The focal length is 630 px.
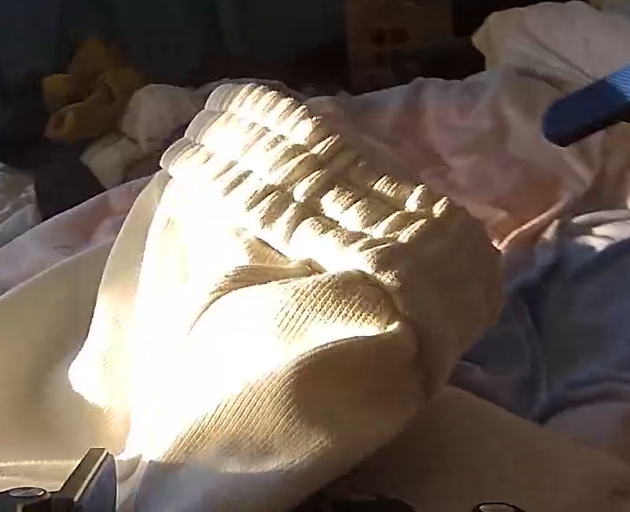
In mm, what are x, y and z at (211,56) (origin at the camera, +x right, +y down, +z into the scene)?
(-251, -521, 1559)

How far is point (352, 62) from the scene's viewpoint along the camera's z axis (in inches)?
61.45

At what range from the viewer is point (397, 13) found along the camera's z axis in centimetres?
147.4

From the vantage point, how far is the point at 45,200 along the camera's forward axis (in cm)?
96.8

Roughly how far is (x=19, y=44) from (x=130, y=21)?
0.30 meters

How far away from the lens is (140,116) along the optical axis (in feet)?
3.37

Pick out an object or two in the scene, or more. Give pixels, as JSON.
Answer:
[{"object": "cream ribbed garment", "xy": [272, 270]}]

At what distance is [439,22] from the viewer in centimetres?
146.5

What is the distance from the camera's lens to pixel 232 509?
0.09m

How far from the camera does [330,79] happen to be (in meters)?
1.66

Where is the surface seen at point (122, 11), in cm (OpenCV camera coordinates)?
(-44.8, -61.4, 141.3)

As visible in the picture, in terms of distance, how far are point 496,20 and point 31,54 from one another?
1.00 metres

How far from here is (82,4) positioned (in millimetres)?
1349
